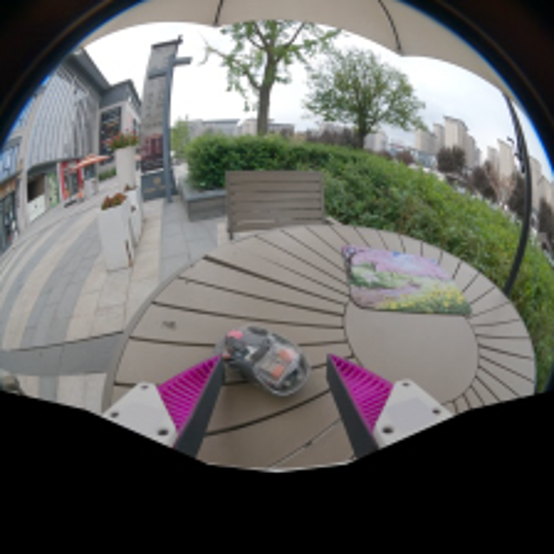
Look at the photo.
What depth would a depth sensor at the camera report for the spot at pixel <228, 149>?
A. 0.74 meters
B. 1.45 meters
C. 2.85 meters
C. 2.85 meters

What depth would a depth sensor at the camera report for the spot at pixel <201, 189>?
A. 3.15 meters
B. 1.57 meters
A. 3.15 meters

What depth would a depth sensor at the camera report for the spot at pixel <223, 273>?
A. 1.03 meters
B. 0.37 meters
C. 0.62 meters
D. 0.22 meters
B. 0.37 meters

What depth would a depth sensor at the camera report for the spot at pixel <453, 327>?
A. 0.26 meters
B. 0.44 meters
A. 0.26 meters

